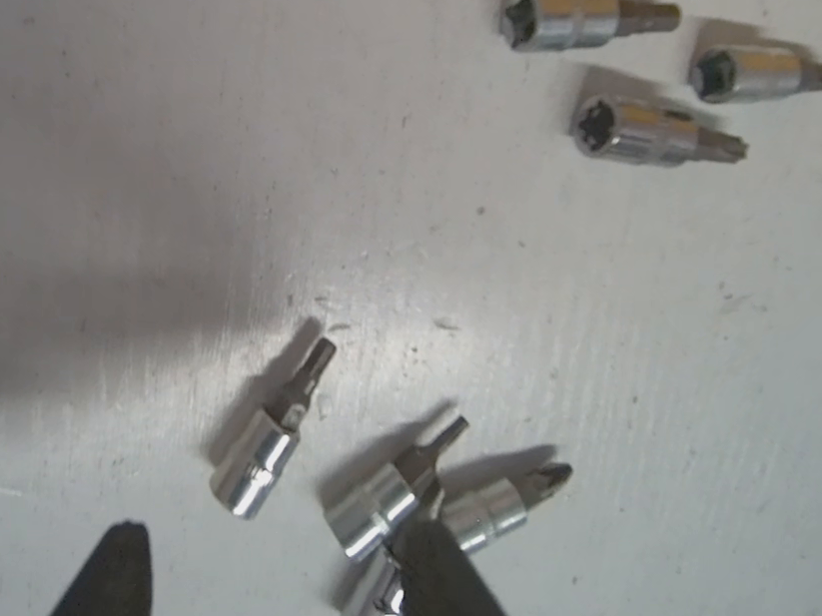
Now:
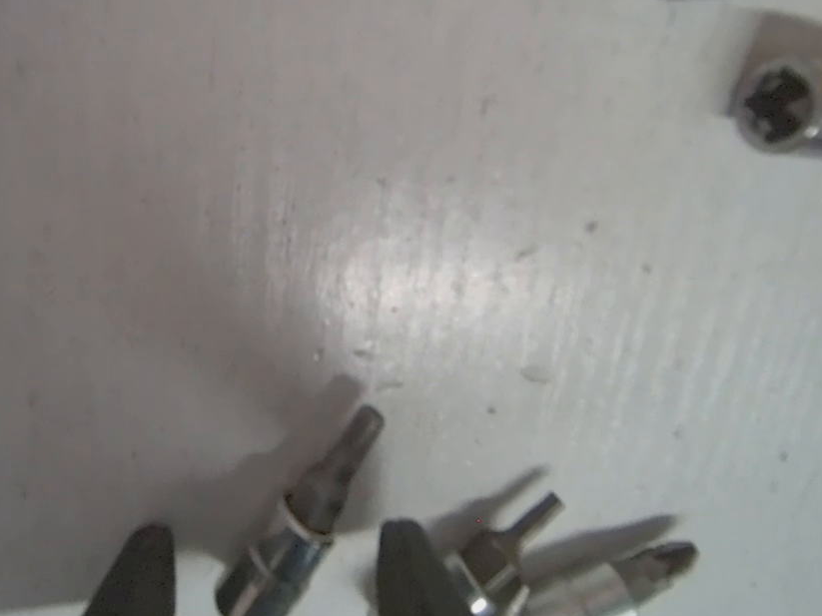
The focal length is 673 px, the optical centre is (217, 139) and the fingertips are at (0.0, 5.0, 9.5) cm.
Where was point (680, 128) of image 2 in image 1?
[537, 142]
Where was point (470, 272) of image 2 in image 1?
[397, 241]
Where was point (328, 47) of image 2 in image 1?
[299, 77]
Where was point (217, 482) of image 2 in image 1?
[214, 394]
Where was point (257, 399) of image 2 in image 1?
[245, 332]
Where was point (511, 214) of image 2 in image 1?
[425, 199]
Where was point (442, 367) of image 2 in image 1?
[379, 314]
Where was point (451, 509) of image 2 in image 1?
[388, 430]
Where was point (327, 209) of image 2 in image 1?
[297, 190]
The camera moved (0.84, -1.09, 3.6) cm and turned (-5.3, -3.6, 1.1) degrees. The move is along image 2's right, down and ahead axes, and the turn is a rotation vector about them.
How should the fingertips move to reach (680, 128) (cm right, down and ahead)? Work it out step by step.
Match in image 1: (537, 142)
Lens distortion: small
Without the rotation = (537, 142) rotated by (5.3, 3.6, -1.1) degrees = (591, 72)
Parallax in x = 591 − 680 = -89 px
Pixels from centre = 591 − 217 = 374 px
Depth = (focal length × move right − pixels from centre × move ahead) ÷ parallax = (673 × 0.84 − 374 × 3.6) ÷ (-89) = (565.32 − 1346.4) ÷ (-89) = -781.08 ÷ (-89) = 8.8 cm
Right of the camera = (x − centre x) × depth ÷ focal length = (680 − 217) × 8.8 ÷ 673 = 6.1 cm
Down from the camera = (y − centre y) × depth ÷ focal length = (128 − 139) × 8.8 ÷ 673 = -0.1 cm
Offset = (right, down, depth) − fingertips = (6.1, -0.1, 8.8) − (0.0, 5.0, 9.5) = (6.1, -5.1, -0.7) cm
If I closed now, would that point be between the fingertips? no
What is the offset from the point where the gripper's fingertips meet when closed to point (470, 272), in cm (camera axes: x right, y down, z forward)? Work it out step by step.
Match in image 1: (397, 241)
Lens distortion: small
Without the rotation = (397, 241) rotated by (5.3, 3.6, -1.1) degrees = (443, 175)
Parallax in y = 175 − 272 = -97 px
Pixels from centre = 175 − 139 = 36 px
Depth = (focal length × move down − pixels from centre × move ahead) ÷ parallax = (673 × (-1.09) − 36 × 3.6) ÷ (-97) = (-733.57 − 129.6) ÷ (-97) = -863.17 ÷ (-97) = 8.9 cm
Right of the camera ≈ 3.3 cm
Down from the camera ≈ 1.6 cm
Offset = (right, down, depth) − fingertips = (3.3, 1.6, 8.9) − (0.0, 5.0, 9.5) = (3.3, -3.4, -0.6) cm
If I closed now, would that point be between the fingertips? no
